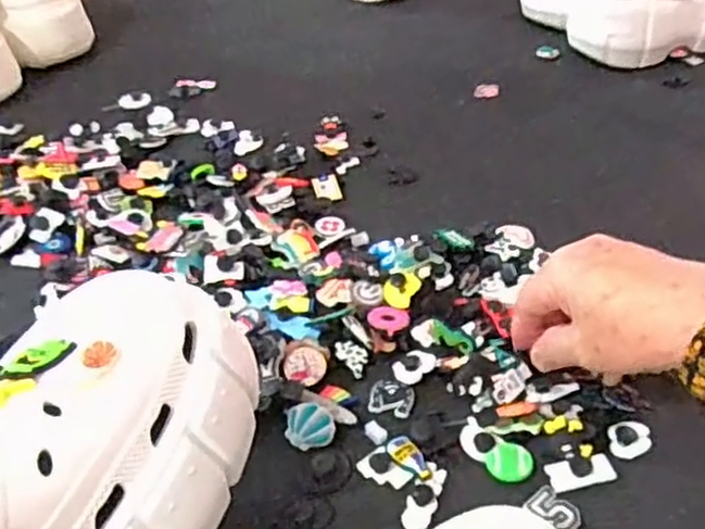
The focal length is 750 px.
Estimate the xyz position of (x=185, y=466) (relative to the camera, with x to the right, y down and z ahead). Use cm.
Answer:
(-6.5, 7.8, 29.4)

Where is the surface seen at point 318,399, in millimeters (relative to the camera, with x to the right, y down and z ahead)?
(-19, 76, 428)

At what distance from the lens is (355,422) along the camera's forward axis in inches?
16.50

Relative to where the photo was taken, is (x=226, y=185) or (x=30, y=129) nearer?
(x=226, y=185)

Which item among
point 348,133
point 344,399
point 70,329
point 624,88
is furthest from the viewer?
point 624,88

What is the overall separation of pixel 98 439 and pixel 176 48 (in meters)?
0.628

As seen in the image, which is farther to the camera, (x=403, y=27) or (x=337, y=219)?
(x=403, y=27)

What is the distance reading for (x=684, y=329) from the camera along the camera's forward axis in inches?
12.52

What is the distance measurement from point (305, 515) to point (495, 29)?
0.628 metres

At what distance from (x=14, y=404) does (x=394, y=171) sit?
0.415 m

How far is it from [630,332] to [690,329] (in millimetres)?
29

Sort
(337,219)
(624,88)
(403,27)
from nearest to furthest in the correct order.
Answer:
(337,219) < (624,88) < (403,27)

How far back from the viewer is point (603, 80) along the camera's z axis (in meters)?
0.754

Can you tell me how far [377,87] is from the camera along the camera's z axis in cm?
74.2

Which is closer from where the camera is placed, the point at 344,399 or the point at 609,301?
the point at 609,301

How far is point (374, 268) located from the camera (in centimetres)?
50.1

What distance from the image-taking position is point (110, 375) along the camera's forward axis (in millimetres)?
284

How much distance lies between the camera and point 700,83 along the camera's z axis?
2.456 feet

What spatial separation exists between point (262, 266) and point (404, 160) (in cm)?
18.6

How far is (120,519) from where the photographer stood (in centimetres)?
27.6

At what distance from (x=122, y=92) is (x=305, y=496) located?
1.648ft

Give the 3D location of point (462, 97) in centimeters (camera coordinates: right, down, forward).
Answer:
(10.7, -16.4, 73.6)

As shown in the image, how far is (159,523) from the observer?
28.5cm
